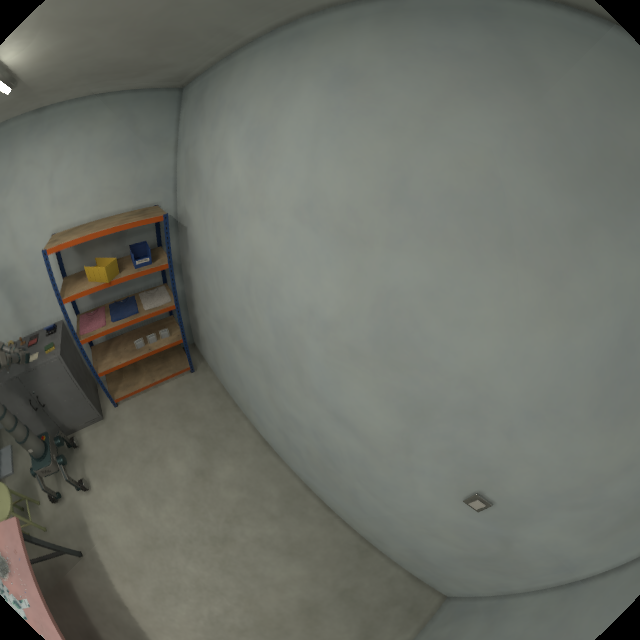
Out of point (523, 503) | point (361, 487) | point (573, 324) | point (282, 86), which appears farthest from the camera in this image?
point (361, 487)

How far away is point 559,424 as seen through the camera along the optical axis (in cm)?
37.7

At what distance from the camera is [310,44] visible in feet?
1.548

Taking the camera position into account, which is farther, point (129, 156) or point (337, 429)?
point (129, 156)

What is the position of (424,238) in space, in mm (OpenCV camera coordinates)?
(240, -187, 529)

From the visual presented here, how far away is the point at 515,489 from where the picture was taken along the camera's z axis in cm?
48.8

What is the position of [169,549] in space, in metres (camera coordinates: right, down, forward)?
(-1.040, 1.586, 1.014)

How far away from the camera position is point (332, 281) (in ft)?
2.599

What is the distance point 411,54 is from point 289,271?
81.8 cm

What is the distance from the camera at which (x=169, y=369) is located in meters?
2.202

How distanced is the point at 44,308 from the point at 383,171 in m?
2.565

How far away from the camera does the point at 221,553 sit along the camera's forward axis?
1.112 meters

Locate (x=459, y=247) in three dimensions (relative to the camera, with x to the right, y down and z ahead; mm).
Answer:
(301, -156, 476)

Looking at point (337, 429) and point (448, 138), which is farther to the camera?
point (337, 429)

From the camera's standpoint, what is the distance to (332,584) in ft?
3.419

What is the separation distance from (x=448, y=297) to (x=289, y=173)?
0.639 meters

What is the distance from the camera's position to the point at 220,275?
1.449 metres

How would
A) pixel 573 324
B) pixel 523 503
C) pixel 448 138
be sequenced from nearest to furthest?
pixel 573 324, pixel 448 138, pixel 523 503

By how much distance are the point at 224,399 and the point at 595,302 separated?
250.8cm

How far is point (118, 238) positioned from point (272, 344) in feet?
5.378

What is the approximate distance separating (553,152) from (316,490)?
2.104 meters

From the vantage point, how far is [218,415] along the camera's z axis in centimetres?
204.1
